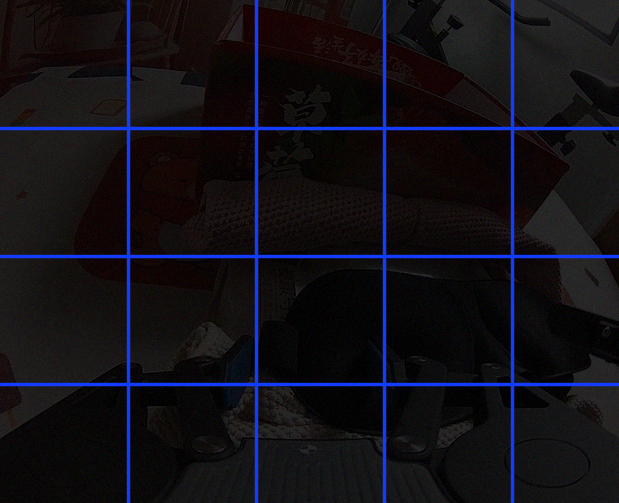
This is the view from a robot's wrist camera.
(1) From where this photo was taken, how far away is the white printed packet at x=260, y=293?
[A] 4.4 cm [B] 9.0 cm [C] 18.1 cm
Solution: C
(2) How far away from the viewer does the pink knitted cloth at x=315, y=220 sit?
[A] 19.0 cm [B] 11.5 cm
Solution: A
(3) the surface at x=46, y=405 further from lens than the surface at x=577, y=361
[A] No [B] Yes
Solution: A
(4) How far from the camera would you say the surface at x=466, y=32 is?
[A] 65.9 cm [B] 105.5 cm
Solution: B
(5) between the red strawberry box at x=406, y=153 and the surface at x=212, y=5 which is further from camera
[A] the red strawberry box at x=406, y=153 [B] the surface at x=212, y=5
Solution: B
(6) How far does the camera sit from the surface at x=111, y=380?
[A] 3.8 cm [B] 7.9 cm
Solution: B
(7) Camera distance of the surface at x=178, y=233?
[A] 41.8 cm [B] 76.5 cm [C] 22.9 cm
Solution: C
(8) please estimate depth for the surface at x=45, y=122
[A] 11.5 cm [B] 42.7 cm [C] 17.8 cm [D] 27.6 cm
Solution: D
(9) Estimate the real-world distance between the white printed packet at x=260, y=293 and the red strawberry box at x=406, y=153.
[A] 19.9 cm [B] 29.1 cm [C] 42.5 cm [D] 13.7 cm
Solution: D
